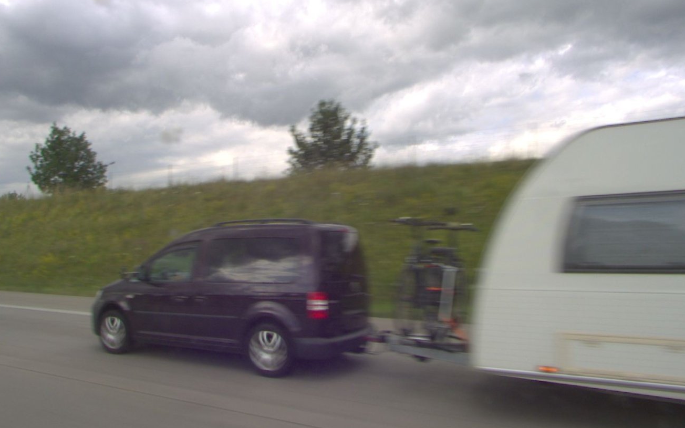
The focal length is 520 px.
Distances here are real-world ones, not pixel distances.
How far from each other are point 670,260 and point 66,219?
31.6m

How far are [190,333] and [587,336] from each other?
4493 mm

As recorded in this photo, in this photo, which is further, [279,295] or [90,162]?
[90,162]

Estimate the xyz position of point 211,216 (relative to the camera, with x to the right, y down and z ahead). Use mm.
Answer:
(-6303, 121, 24191)

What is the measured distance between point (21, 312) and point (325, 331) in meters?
9.42

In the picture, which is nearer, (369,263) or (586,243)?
(586,243)

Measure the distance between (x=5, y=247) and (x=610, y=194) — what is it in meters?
30.6

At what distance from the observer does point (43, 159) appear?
140ft

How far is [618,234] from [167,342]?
5305mm

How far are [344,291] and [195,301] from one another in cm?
213

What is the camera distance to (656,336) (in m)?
4.13

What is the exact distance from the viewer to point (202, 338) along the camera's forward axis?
20.8 ft

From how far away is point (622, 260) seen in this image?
4.27 metres

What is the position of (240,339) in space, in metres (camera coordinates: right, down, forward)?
(-1.24, 1.45, 6.07)

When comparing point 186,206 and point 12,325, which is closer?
point 12,325

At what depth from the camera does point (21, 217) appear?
3254cm

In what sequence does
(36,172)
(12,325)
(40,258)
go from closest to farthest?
(12,325) → (40,258) → (36,172)

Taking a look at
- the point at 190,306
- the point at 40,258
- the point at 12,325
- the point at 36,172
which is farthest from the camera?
the point at 36,172

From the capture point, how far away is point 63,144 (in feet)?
144

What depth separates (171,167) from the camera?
103 ft

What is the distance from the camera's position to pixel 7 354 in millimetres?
6842

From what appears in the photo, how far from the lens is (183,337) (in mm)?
6518

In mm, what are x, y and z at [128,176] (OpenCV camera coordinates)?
(-14275, -2385, 33284)
